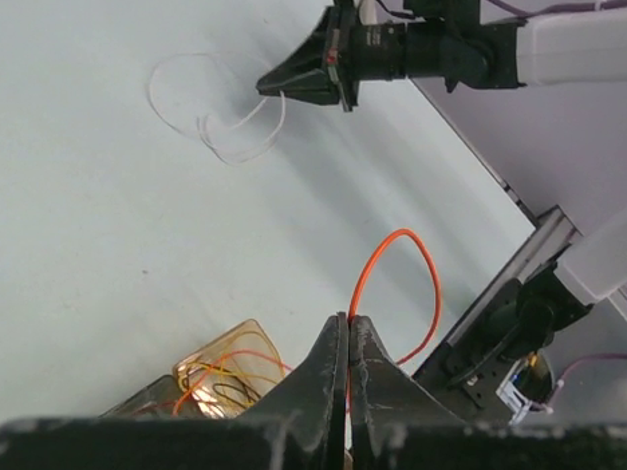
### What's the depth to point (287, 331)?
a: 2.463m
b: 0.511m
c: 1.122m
b

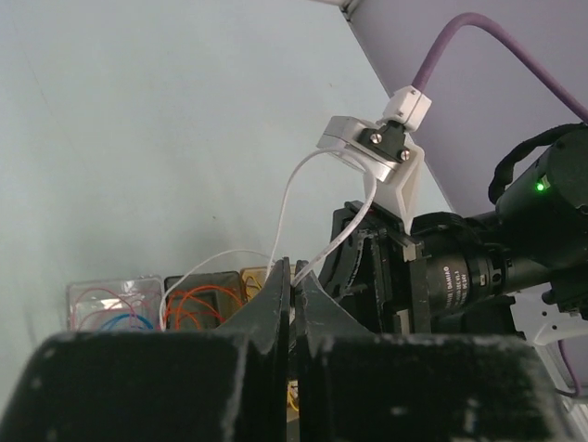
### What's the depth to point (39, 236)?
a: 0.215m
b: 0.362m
b

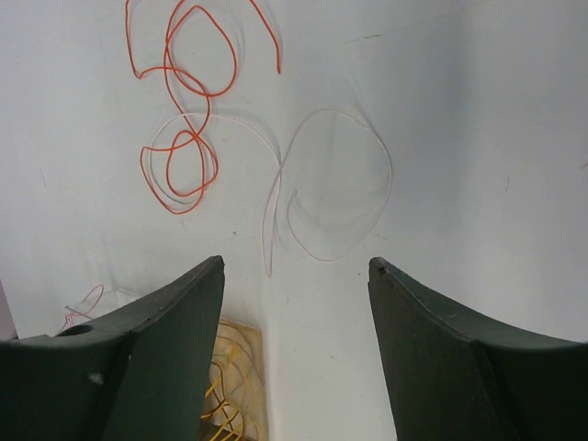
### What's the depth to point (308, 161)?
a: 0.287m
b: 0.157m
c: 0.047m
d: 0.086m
a

